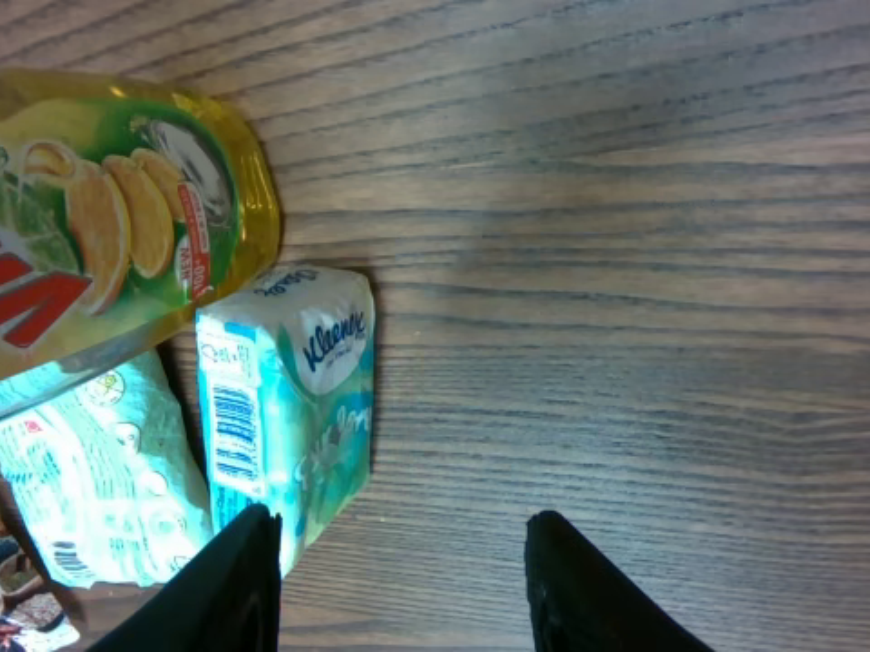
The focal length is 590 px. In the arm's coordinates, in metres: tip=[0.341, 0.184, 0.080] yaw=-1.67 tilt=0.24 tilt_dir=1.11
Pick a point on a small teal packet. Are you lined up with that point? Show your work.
Small teal packet: at (289, 332)
Going straight down, the gripper lands at: (486, 344)
Error right in the image ≈ -0.041 m
Error up in the image ≈ 0.016 m
Image right, in the arm's axes = (cos(yaw), sin(yaw)) = (cos(-1.67), sin(-1.67)) = (-0.099, -0.995)
Image up, in the arm's axes = (-sin(yaw), cos(yaw)) = (0.995, -0.099)
Move = error right × image right + error up × image up = -0.041 × (-0.099, -0.995) + 0.016 × (0.995, -0.099) = (0.020, 0.039) m
New position = tip + move = (0.341, 0.184) + (0.020, 0.039) = (0.361, 0.223) m
Length of the move = √(0.020² + 0.039²) = 0.044 m
Lined up (within 0.02 m)? 0.044 ≥ 0.02, so no
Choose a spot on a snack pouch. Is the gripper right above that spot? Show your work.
Snack pouch: at (100, 471)
Going straight down, the gripper lands at: (486, 344)
Error right in the image ≈ -0.131 m
Error up in the image ≈ -0.054 m
Image right, in the arm's axes = (cos(yaw), sin(yaw)) = (cos(-1.67), sin(-1.67)) = (-0.099, -0.995)
Image up, in the arm's axes = (-sin(yaw), cos(yaw)) = (0.995, -0.099)
Move = error right × image right + error up × image up = -0.131 × (-0.099, -0.995) + (-0.054) × (0.995, -0.099) = (-0.041, 0.136) m
New position = tip + move = (0.341, 0.184) + (-0.041, 0.136) = (0.300, 0.320) m
Length of the move = √((-0.041)² + 0.136²) = 0.142 m
Lined up (within 0.02 m)? 0.142 ≥ 0.02, so no
